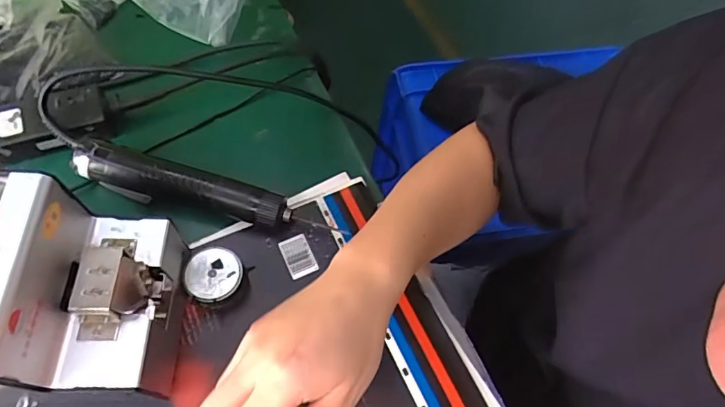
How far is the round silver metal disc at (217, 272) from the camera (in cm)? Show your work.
Opposite edges: (183, 274), (243, 274)
Real size across the line of sight ≈ 5.3 cm
Size in the image = 243 - 183 = 60 px
Focal length ≈ 470 px
Distance from the camera = focal length · real size / size in the image = 470 · 5.3 / 60 = 41.5 cm
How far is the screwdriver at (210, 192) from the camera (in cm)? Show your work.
Opposite edges: (72, 152), (350, 234)
Real size across the line of sight ≈ 27.0 cm
Size in the image = √((350 - 72)² + (234 - 152)²) = 290 px
Distance from the camera = focal length · real size / size in the image = 470 · 27.0 / 290 = 43.8 cm
